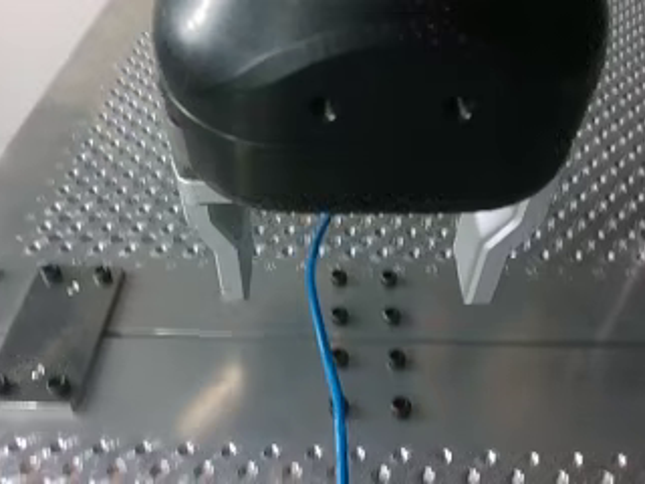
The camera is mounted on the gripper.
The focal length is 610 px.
Query: At what distance from the camera does pixel (x=17, y=263) appear? No need to be exact. Write numbers in words.
Result: Thirty-eight centimetres
Query: Distance between pixel (x=198, y=243) and pixel (x=390, y=446) please
No need to be exact. Write numbers in words.
Result: Eighteen centimetres
Query: Work out how far pixel (x=543, y=386) is from the camera's viewpoint. No need to be exact. Write numbers in words.
Result: Thirty-one centimetres
